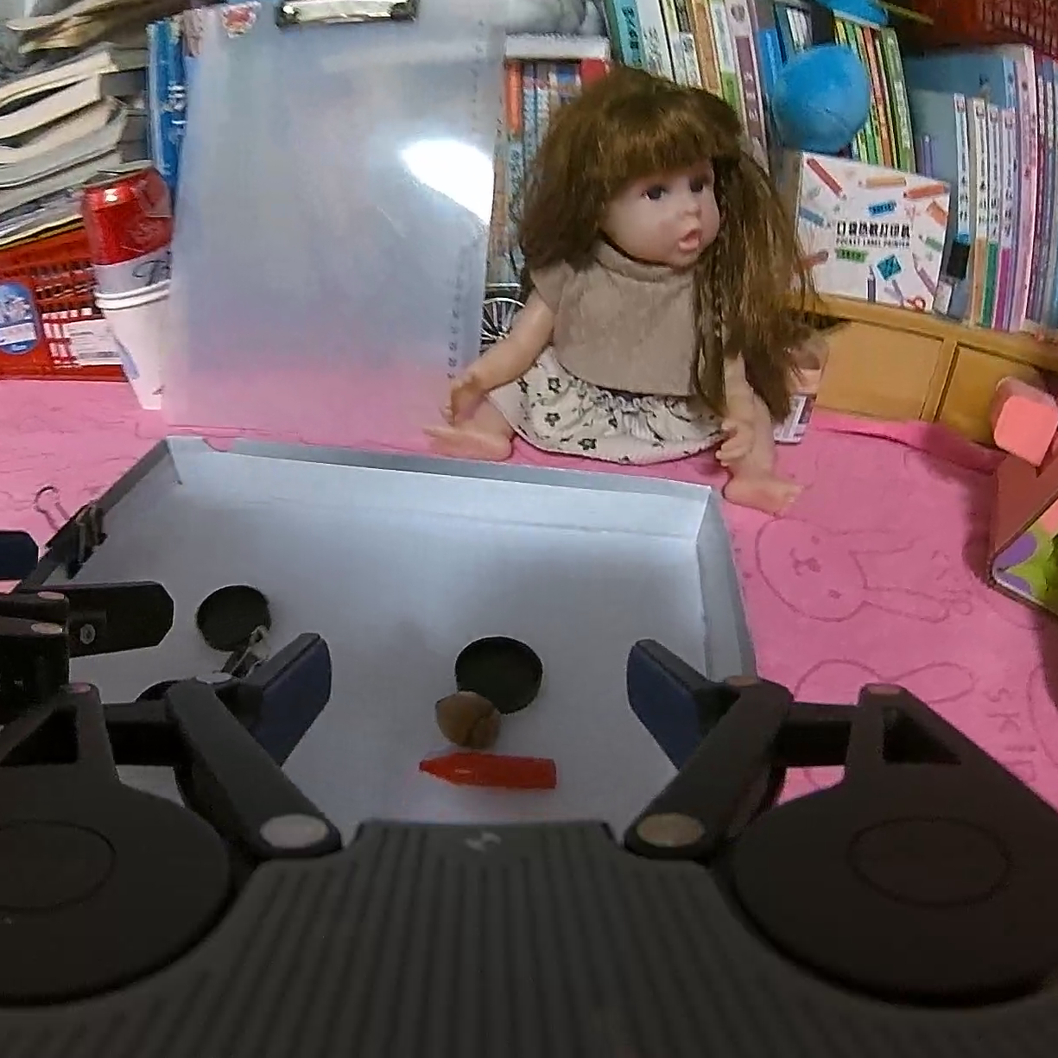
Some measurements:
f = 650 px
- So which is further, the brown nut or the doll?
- the doll
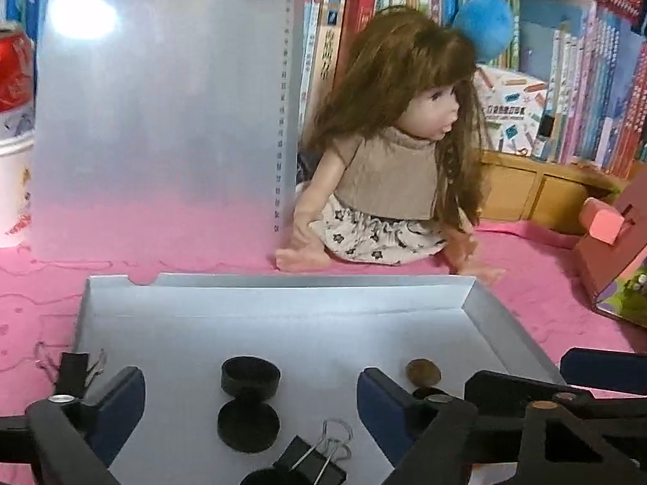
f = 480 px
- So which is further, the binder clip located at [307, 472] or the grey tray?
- the grey tray
